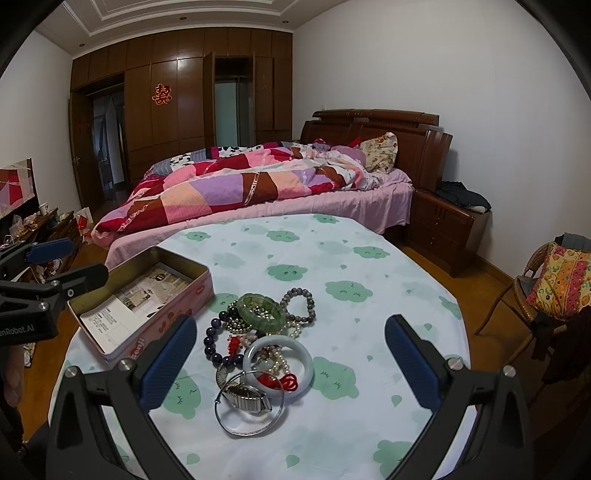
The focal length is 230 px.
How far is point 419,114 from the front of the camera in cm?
136.1

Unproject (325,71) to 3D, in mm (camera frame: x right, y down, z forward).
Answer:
(493, -2404, 2270)

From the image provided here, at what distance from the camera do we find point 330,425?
0.524 ft

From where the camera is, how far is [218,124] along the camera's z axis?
3453 millimetres

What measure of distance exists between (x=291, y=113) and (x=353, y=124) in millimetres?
1719

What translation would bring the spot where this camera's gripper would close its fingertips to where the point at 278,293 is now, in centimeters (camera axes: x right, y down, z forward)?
(-1.6, 2.5, 20.5)

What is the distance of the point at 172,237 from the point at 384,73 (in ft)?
7.87

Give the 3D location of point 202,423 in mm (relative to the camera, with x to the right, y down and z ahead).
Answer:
(-82, 163, 158)

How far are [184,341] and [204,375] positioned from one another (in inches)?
6.40

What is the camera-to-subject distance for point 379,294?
317mm

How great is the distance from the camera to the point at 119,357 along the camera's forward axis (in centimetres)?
17.3

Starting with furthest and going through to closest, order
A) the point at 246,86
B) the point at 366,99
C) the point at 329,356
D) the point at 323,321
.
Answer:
1. the point at 246,86
2. the point at 366,99
3. the point at 323,321
4. the point at 329,356

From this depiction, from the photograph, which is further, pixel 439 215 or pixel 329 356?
pixel 439 215

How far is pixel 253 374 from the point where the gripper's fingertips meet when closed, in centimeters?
11.1

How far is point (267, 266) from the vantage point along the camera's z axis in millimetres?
394

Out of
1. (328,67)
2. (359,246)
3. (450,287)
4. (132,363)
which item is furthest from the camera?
(328,67)

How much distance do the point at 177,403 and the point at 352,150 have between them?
186.1 cm

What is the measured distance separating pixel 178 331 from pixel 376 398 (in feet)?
0.65

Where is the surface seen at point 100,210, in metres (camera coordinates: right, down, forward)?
(-2.994, -0.661, 2.630)

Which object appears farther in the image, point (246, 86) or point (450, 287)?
point (246, 86)

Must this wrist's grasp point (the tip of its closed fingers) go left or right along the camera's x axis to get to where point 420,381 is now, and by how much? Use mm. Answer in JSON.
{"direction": "right", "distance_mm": 48}

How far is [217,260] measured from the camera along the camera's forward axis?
41.0 cm

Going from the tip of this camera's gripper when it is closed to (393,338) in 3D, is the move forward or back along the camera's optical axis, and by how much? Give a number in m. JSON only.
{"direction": "back", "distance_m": 0.037}

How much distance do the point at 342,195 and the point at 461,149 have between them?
113.0 centimetres

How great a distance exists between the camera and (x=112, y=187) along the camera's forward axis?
3.35m

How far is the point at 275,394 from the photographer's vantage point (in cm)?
17.9
